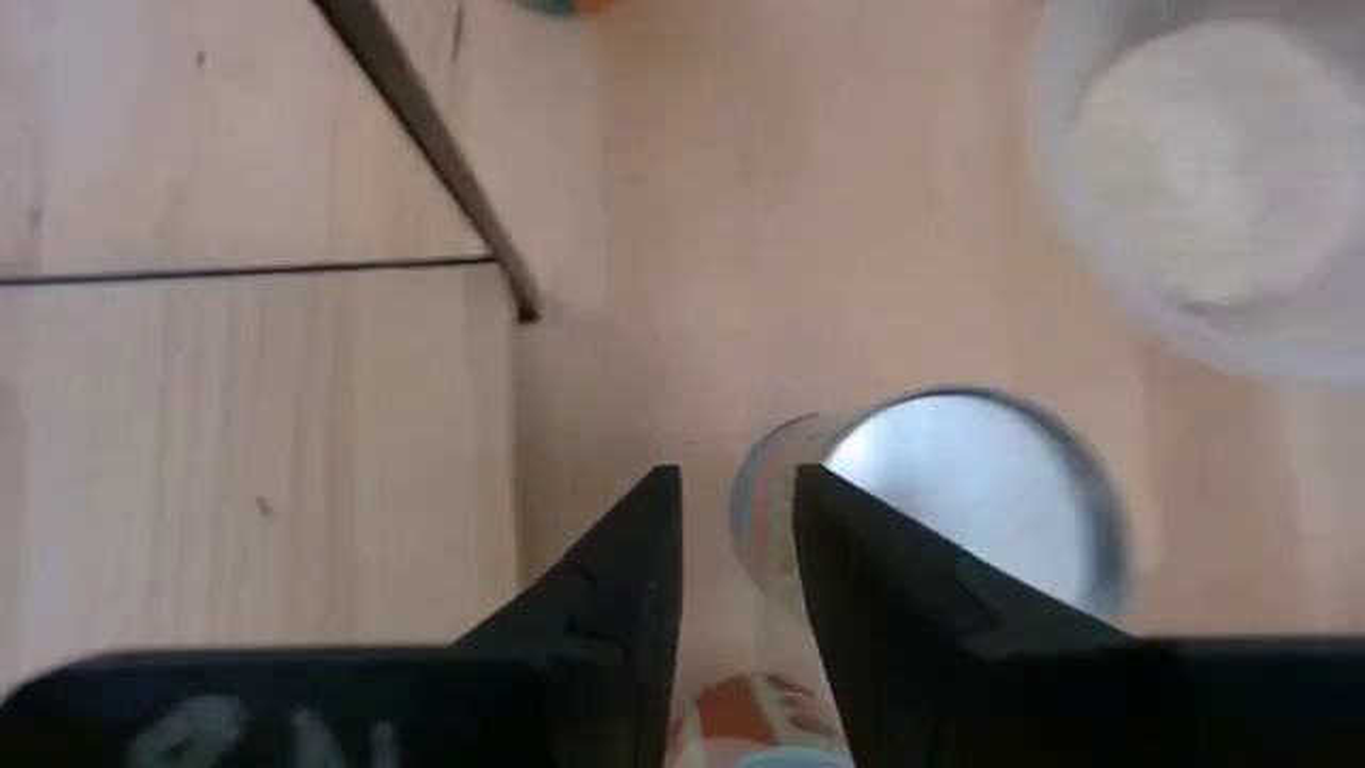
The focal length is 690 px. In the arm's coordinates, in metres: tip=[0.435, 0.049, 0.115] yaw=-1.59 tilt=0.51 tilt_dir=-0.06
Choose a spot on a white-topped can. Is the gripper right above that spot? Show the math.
White-topped can: at (969, 489)
Where the gripper would land: (703, 494)
Offset right in the image ≈ 0.049 m
Offset up in the image ≈ 0.001 m
Image right, in the arm's axes = (cos(yaw), sin(yaw)) = (cos(-1.59), sin(-1.59)) = (-0.019, -1.000)
Image up, in the arm's axes = (-sin(yaw), cos(yaw)) = (1.000, -0.019)
Move = offset right × image right + offset up × image up = 0.049 × (-0.019, -1.000) + 0.001 × (1.000, -0.019) = (0.000, -0.049) m
New position = tip + move = (0.435, 0.049) + (0.000, -0.049) = (0.435, 0.000) m
Length of the move = √(0.000² + (-0.049)²) = 0.049 m
Lined up (within 0.02 m)? 0.049 ≥ 0.02, so no
